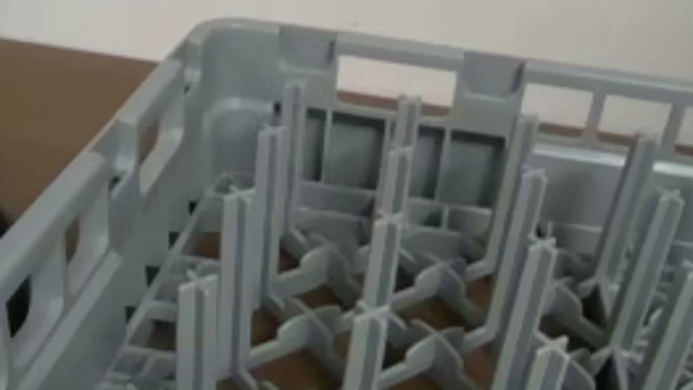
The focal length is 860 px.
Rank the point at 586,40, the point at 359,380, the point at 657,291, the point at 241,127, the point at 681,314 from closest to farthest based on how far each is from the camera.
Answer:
the point at 359,380, the point at 681,314, the point at 657,291, the point at 241,127, the point at 586,40

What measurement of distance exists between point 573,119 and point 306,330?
246 millimetres

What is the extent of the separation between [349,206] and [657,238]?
166mm

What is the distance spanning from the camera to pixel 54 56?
0.64m

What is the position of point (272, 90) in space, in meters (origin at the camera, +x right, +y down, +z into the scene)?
(-0.039, -0.056, 0.455)

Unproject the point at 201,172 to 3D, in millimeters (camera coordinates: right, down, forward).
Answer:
(-75, -12, 443)

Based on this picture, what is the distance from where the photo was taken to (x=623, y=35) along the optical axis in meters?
0.59

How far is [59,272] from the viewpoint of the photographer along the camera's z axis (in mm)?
278

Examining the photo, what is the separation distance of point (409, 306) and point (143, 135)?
145 millimetres

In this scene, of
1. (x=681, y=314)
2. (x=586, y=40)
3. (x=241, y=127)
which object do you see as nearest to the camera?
(x=681, y=314)

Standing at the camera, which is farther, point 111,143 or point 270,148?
point 270,148

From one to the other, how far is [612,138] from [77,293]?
0.30 m

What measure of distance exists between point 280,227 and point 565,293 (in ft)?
0.47

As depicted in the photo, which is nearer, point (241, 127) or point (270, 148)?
point (270, 148)

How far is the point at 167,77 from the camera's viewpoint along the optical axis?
37.3cm

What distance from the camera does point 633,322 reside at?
1.227ft

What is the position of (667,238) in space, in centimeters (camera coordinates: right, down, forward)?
(13.3, 1.8, 35.5)

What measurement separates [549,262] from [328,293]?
0.13m

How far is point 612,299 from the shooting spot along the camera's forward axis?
0.42 meters

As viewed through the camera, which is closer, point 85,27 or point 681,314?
point 681,314

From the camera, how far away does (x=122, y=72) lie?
2.039 feet

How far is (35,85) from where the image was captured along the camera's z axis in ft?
1.93

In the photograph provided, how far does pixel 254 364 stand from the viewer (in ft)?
1.14
